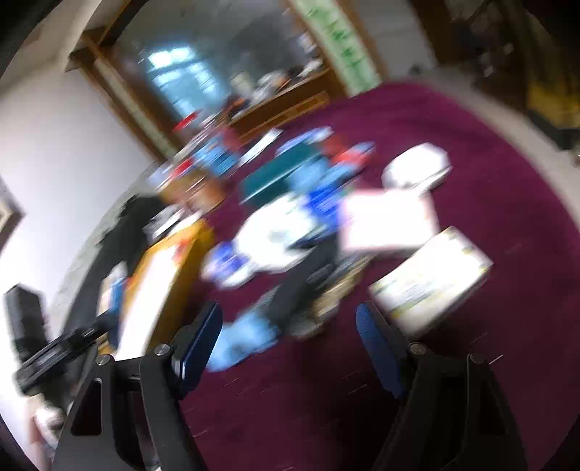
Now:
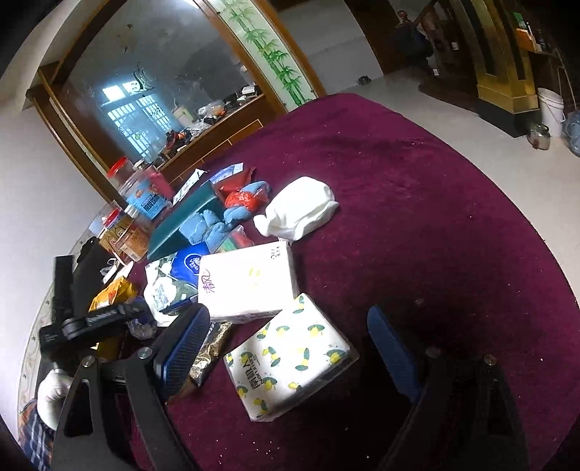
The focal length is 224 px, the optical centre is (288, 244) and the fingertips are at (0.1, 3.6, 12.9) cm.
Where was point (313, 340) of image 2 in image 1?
[466, 257]
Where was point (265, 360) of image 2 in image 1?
[421, 281]
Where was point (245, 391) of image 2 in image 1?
[401, 311]
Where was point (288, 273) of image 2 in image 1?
[426, 215]
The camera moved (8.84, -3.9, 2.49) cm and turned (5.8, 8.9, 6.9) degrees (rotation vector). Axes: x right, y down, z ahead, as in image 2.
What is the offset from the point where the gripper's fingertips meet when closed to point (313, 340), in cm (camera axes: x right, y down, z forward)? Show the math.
Match in image 1: (466, 257)
Lens distortion: too large to triangulate
Depth by eye ≈ 11.4 cm
Right of the camera ≈ 1.3 cm
Down from the camera ≈ 5.3 cm
From the fingertips = (right, down, depth) − fingertips = (1.3, 5.3, 11.4) − (0.1, 3.6, 12.9) = (1.2, 1.7, -1.5) cm
Would the fingertips close on that exact spot? maybe
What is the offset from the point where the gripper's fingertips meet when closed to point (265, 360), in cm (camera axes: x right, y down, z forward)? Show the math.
Match in image 1: (421, 281)
Lens distortion: too large to triangulate
Depth by eye ≈ 11.9 cm
Right of the camera ≈ -1.4 cm
Down from the camera ≈ 6.9 cm
From the fingertips = (right, down, depth) − fingertips = (-1.4, 6.9, 11.9) − (0.1, 3.6, 12.9) = (-1.5, 3.3, -1.0) cm
Would the fingertips close on that exact spot? no
